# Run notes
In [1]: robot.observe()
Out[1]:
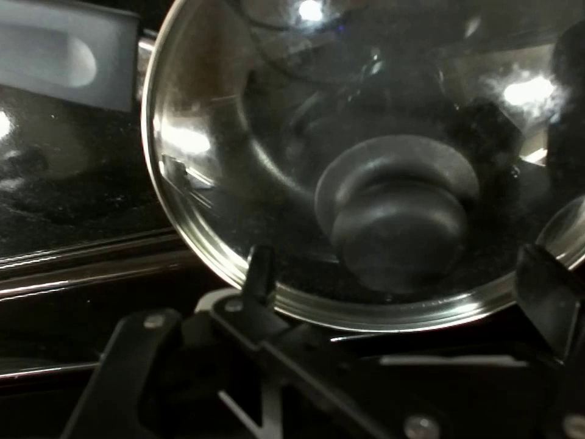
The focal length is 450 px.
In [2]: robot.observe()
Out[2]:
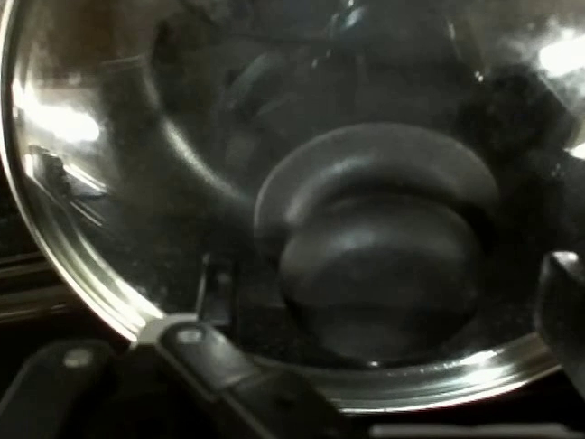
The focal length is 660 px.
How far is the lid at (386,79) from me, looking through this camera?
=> 18.2 cm
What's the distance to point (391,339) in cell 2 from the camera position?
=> 15.1 cm
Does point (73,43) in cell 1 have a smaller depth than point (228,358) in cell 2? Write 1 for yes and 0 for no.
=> 0
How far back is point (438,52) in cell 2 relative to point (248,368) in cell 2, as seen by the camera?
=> 7.4 cm
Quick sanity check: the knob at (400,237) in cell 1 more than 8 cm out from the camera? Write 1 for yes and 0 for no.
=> 1
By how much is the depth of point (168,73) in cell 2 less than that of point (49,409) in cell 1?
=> 7.4 cm
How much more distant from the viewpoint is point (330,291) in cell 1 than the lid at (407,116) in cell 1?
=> 5.4 cm
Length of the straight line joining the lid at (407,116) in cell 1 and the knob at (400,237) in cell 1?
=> 6.4 cm
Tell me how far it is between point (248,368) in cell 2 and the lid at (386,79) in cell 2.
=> 10.3 cm
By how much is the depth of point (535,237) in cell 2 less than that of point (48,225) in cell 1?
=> 14.1 cm
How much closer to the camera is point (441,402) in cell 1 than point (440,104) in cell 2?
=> 10.3 cm
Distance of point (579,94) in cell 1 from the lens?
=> 16.0 cm
